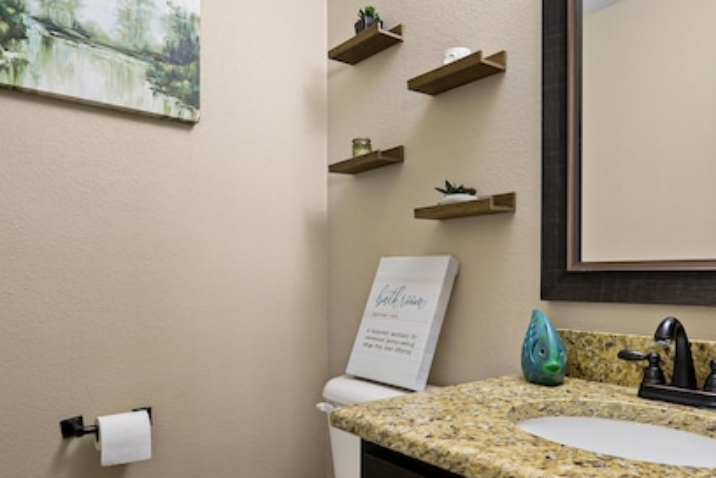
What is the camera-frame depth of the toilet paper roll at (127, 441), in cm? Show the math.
Edge pixels: (124, 412), (124, 465)
Actual size across the line of sight: about 14.1 cm
Apparent size = 465 - 412 = 53 px
Focal length: about 520 px
Distance = focal length * actual size / apparent size = 520 * 14.1 / 53 = 138.3 cm
